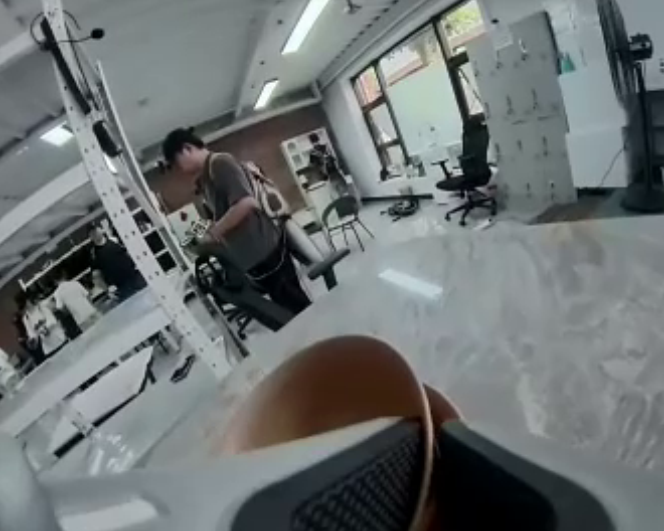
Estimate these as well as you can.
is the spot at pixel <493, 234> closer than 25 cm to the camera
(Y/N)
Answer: N
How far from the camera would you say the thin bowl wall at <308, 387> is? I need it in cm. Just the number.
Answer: 14.5
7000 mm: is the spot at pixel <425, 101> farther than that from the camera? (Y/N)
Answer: N
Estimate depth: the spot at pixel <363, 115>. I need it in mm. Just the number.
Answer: 5668
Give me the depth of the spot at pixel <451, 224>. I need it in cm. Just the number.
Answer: 344.0
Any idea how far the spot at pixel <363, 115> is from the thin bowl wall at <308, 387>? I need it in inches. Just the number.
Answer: 247.7
